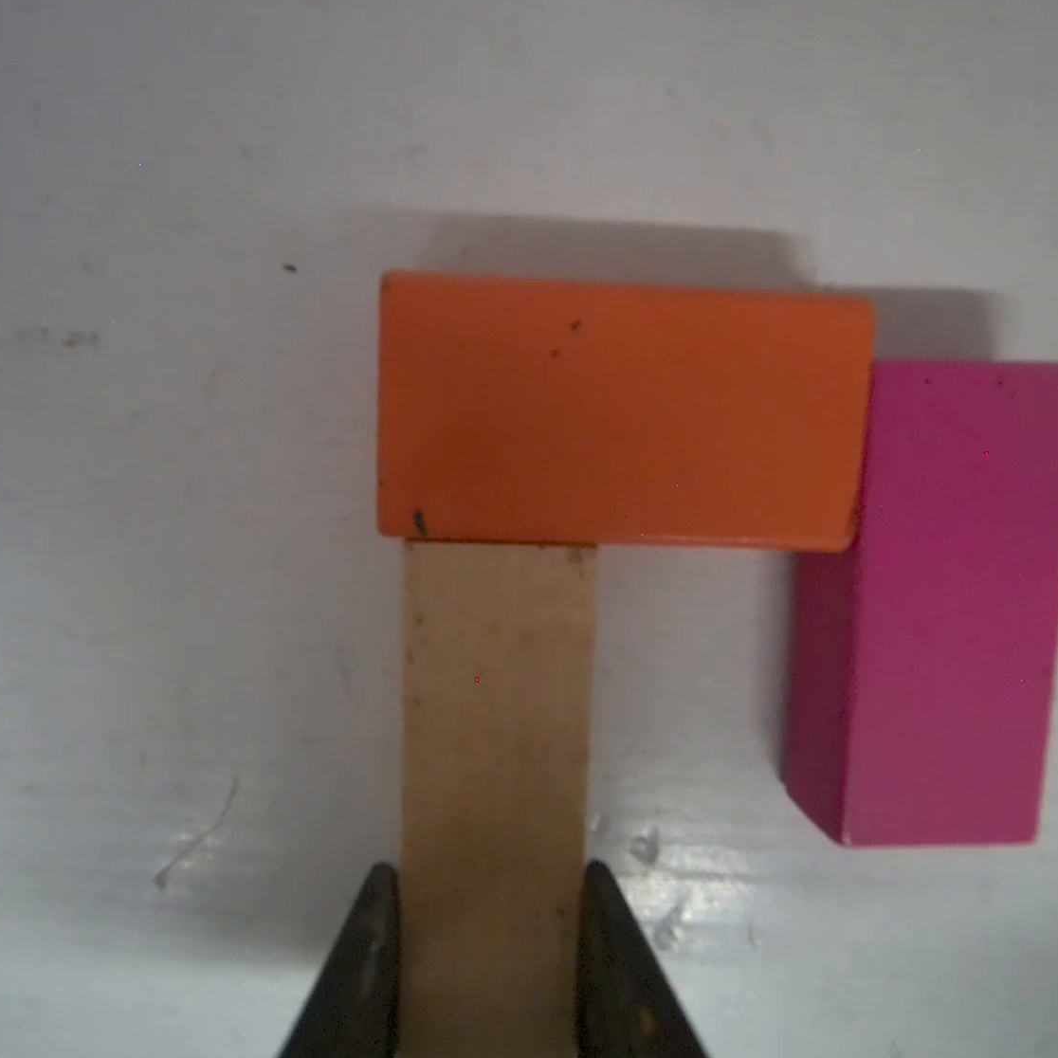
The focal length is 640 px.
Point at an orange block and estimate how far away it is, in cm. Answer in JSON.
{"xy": [586, 410], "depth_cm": 7.7}
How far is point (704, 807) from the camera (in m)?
0.100
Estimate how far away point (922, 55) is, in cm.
8.5
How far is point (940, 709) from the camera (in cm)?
8.3
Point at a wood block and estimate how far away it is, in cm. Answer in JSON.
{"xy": [498, 604], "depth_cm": 8.1}
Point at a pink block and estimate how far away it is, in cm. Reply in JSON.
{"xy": [934, 608], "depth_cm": 8.1}
